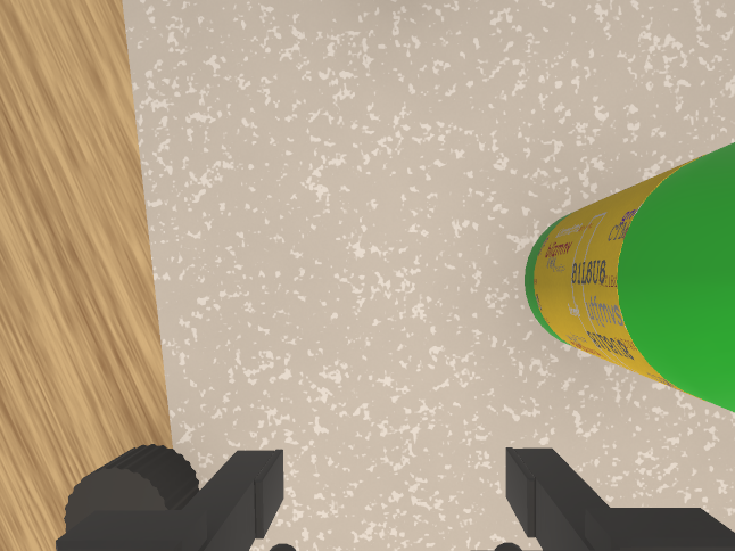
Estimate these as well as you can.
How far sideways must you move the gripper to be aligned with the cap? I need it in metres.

About 0.086 m left.

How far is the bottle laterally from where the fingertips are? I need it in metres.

0.045 m right, approximately.

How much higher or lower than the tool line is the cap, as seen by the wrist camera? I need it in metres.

0.012 m down in the wrist view.

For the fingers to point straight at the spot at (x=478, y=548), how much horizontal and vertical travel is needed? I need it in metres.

0.031 m right and 0.043 m down, then it's aligned.

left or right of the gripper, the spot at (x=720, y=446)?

Right!

